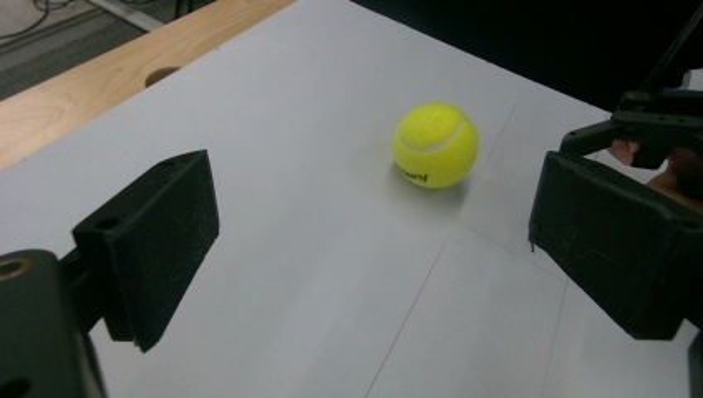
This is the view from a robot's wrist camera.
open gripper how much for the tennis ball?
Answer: About 2.5 inches
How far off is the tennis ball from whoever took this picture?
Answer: About 10.1 inches
